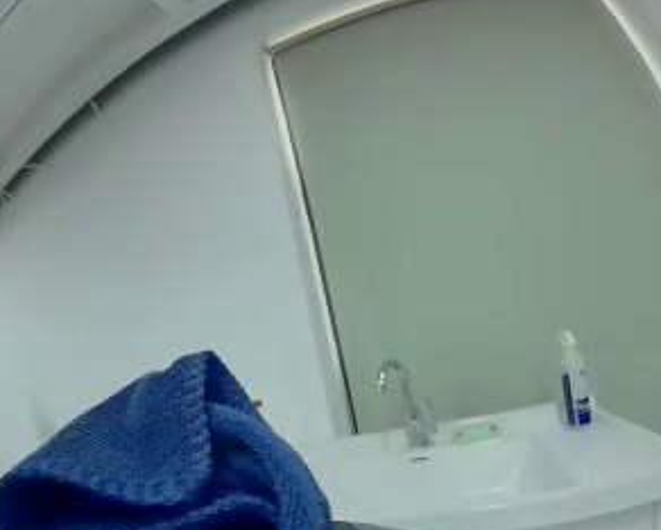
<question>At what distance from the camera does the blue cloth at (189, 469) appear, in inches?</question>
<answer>Somewhere near 3.1 in.</answer>
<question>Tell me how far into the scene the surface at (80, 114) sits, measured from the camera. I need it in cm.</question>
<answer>About 173.7 cm from the camera.</answer>
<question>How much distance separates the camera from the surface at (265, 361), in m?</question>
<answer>I'd estimate 1.116 m.</answer>
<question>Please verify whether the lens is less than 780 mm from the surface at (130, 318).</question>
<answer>no</answer>
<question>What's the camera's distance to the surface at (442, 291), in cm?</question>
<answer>Its depth is about 114.4 cm.</answer>
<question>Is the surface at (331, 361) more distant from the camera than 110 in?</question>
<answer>no</answer>
